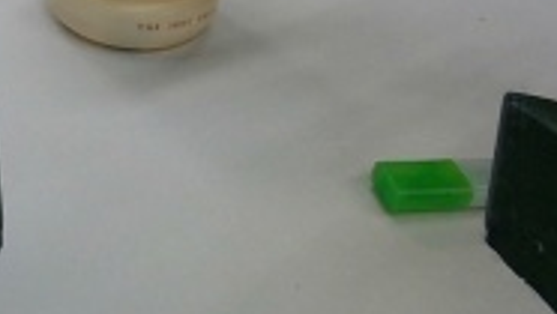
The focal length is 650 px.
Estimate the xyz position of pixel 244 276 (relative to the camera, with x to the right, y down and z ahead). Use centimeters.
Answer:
(-1.4, 4.6, 26.0)

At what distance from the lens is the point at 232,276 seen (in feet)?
0.848

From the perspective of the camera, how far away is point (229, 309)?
0.247 meters

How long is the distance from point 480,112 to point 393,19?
3.97 inches

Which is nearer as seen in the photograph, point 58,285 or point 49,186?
point 58,285

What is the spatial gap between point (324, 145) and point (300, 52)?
83 mm

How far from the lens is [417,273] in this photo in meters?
0.284

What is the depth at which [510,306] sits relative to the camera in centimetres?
28.3

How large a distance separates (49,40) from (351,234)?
19.2 centimetres

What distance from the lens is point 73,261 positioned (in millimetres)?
243

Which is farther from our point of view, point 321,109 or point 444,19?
point 444,19

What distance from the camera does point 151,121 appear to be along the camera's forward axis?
314mm

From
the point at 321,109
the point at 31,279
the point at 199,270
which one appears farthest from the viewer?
the point at 321,109

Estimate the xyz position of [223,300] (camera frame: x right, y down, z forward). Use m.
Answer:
(-0.022, 0.053, 0.249)

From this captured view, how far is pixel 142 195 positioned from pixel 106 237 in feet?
0.090

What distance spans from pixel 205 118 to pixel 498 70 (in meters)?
0.208

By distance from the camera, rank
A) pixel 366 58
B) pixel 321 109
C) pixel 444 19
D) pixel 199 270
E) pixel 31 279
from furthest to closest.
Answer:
pixel 444 19 → pixel 366 58 → pixel 321 109 → pixel 199 270 → pixel 31 279

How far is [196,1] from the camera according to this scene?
0.348 meters

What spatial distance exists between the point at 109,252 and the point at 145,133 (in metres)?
0.074

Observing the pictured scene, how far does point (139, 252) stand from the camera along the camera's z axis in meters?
0.255

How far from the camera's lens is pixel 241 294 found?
0.253 meters

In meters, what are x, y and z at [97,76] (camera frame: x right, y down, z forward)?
(-0.095, -0.042, 0.330)
